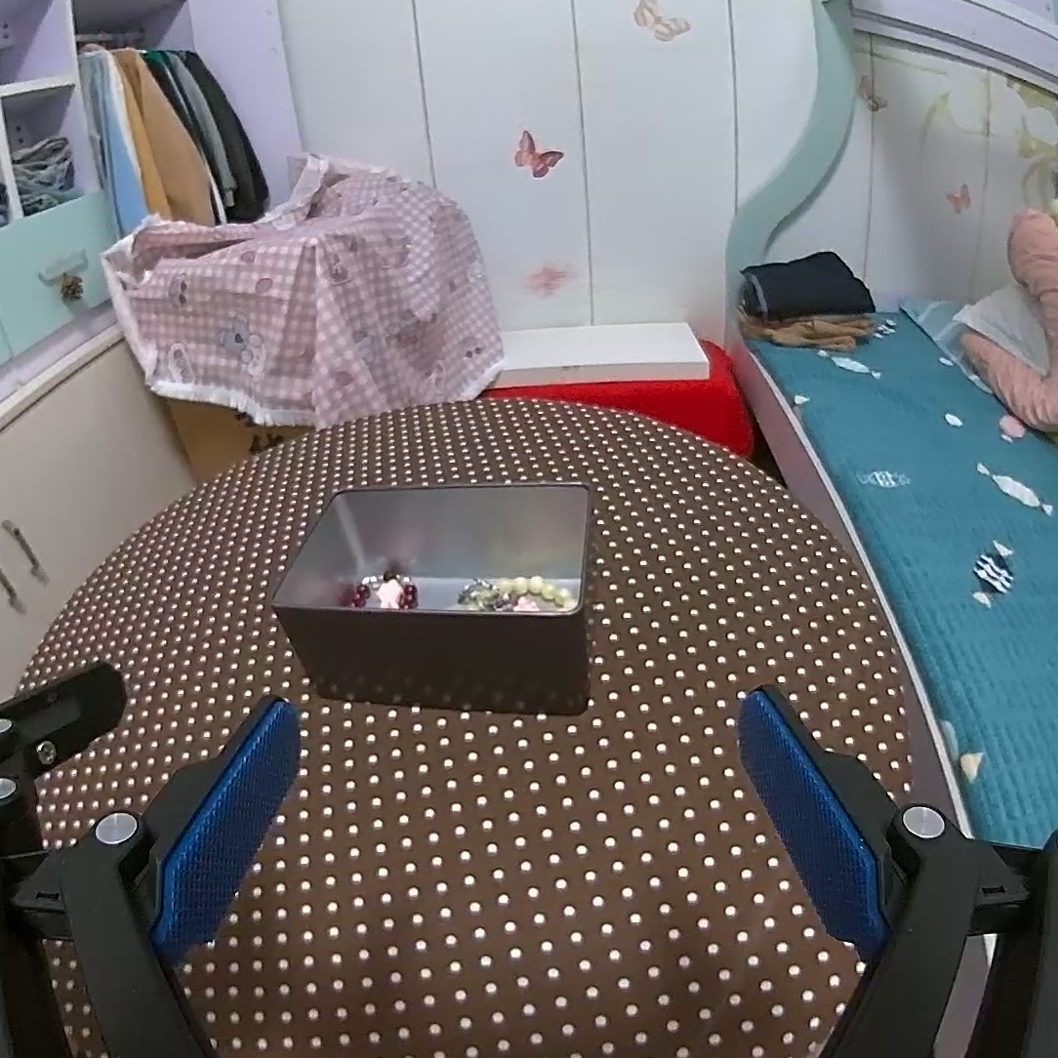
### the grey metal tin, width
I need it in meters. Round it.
~0.17 m.

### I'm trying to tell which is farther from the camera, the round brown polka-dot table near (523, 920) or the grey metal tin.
The grey metal tin.

